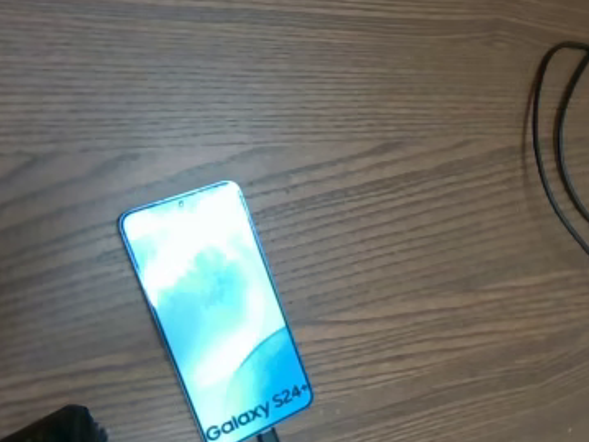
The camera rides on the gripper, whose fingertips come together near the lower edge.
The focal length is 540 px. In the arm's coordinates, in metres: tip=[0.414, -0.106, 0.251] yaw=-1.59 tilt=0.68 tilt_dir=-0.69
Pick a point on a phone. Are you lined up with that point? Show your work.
Phone: pixel (196, 252)
Spot straight below the gripper: (167, 325)
Offset right in the image ~ 0.015 m
Offset up in the image ~ 0.044 m
Image right, in the arm's axes = (cos(yaw), sin(yaw)) = (cos(-1.59), sin(-1.59)) = (-0.019, -1.000)
Image up, in the arm's axes = (-sin(yaw), cos(yaw)) = (1.000, -0.019)
Move = offset right * image right + offset up * image up = 0.015 * (-0.019, -1.000) + 0.044 * (1.000, -0.019) = (0.044, -0.016) m
New position = tip + move = (0.414, -0.106) + (0.044, -0.016) = (0.458, -0.122) m
Distance to move = sqrt(0.044**2 + (-0.016)**2) = 0.047 m
Lined up (within 0.02 m)? 0.047 >= 0.02, so no
